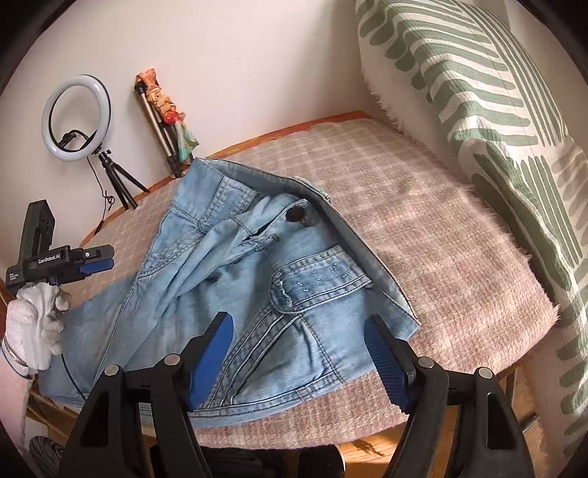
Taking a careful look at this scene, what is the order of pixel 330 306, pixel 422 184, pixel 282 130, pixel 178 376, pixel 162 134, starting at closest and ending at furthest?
1. pixel 178 376
2. pixel 330 306
3. pixel 422 184
4. pixel 162 134
5. pixel 282 130

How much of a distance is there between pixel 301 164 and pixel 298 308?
0.286 m

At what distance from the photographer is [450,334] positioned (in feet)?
0.534

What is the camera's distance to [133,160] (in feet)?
1.684

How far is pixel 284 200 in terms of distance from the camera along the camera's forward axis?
278 mm

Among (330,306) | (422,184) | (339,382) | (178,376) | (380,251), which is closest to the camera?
(178,376)

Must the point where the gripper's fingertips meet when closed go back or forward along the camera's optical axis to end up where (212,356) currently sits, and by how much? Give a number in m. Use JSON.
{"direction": "back", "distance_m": 0.048}

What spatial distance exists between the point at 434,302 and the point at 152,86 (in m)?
0.661

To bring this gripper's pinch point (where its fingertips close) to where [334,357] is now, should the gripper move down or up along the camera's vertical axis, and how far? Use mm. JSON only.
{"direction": "down", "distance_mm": 44}

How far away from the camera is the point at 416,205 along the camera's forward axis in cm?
26.4

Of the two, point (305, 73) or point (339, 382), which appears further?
point (305, 73)

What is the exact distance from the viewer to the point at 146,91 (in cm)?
33.9

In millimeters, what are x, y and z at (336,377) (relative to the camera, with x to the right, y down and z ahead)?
(31, 94, 156)

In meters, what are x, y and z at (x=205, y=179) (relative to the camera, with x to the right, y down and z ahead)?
(-0.136, -0.113, 0.310)

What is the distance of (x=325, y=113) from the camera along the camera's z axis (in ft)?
1.757

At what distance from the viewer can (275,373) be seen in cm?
16.5

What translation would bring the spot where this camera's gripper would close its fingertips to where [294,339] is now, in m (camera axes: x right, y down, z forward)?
(-0.002, 0.034, 0.051)

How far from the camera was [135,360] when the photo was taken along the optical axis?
222mm

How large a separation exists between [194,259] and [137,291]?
114 mm

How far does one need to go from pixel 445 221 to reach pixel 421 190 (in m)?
0.065

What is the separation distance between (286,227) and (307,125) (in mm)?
409

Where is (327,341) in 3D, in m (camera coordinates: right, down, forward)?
(0.026, 0.070, 0.173)

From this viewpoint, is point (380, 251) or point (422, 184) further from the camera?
point (422, 184)

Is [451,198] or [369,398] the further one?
[451,198]

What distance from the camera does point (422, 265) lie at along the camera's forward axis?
0.212 meters

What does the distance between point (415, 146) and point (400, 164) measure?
3.14 inches

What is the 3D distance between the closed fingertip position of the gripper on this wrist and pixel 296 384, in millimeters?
70
